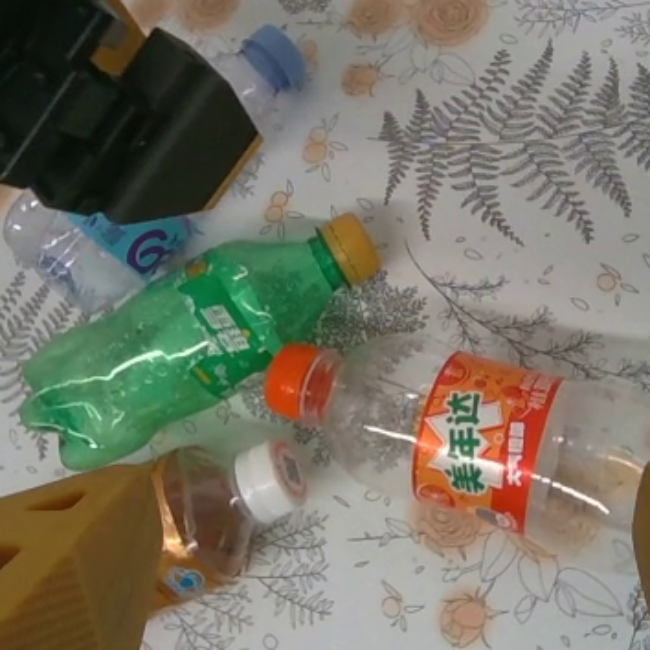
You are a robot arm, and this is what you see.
With left and right reversed by mistake, which of the green bottle located at (x=156, y=362) or the white cap located at (x=270, y=478) would be picked as 'the one on the left'?
=> the white cap
A card covers exactly one half of the image, left or right. Which half must it be if the green bottle located at (x=156, y=362) is showing?
=> right
